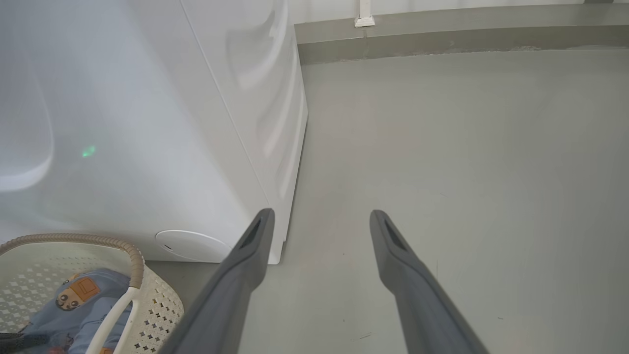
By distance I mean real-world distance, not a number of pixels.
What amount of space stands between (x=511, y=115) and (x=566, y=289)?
384mm

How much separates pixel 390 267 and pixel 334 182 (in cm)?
39.9

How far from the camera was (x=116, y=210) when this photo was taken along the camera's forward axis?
0.272 meters

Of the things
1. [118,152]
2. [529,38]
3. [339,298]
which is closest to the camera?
[118,152]

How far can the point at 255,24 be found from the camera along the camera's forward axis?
281mm

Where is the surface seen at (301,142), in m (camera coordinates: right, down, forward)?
(-0.024, -0.074, 0.545)

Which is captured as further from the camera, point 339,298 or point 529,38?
point 529,38

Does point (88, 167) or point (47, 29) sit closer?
point (47, 29)

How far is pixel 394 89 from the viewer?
0.665 meters

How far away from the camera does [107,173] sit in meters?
0.221

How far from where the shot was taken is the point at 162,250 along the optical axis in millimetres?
351

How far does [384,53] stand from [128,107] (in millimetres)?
785

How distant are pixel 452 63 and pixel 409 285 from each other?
832 millimetres

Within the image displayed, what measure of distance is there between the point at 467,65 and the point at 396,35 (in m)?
0.226

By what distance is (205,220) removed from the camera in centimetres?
27.1

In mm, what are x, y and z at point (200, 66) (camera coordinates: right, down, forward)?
(-83, -81, 178)

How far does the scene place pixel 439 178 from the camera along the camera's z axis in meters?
0.446

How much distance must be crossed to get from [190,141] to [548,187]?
21.16 inches

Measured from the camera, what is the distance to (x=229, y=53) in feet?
0.721

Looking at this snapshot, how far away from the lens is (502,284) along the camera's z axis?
31.5 cm

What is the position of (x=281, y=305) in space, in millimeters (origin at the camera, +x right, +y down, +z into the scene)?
(-43, 182, 342)

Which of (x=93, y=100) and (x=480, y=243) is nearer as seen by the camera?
(x=93, y=100)

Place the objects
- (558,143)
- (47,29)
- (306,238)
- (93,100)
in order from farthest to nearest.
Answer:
(558,143) > (306,238) > (93,100) > (47,29)
